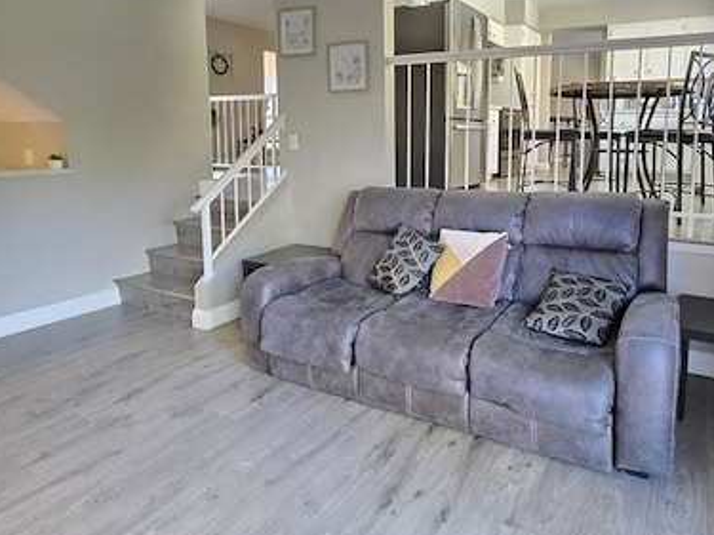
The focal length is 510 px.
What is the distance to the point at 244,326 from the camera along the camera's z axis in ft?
10.1

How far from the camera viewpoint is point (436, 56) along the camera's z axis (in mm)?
3316

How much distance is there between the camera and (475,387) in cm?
225

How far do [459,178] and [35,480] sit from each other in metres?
3.64

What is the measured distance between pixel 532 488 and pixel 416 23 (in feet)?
11.6

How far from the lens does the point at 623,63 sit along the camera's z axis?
261 inches

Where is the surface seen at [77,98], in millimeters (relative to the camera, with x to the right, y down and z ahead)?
(-2006, -1280, 4080)

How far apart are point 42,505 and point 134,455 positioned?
1.07 ft

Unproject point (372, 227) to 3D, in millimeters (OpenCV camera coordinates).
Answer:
(125, -273, 3373)

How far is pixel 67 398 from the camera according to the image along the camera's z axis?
302 centimetres

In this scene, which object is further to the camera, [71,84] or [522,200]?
[71,84]

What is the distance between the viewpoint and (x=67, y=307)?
427 centimetres

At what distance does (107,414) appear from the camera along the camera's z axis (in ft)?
9.31

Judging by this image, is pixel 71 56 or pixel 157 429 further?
pixel 71 56

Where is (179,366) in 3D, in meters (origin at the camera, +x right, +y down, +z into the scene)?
(-0.97, 0.54, 3.31)

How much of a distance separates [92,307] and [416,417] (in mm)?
2943

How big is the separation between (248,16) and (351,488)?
6.97 meters

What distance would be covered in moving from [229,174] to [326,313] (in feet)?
5.00

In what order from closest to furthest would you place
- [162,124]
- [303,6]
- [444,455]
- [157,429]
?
[444,455], [157,429], [303,6], [162,124]

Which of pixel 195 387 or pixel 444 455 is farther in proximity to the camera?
pixel 195 387

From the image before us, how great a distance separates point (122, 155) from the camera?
4424mm

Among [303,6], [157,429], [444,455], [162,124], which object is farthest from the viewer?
[162,124]

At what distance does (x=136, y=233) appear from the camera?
4609 millimetres
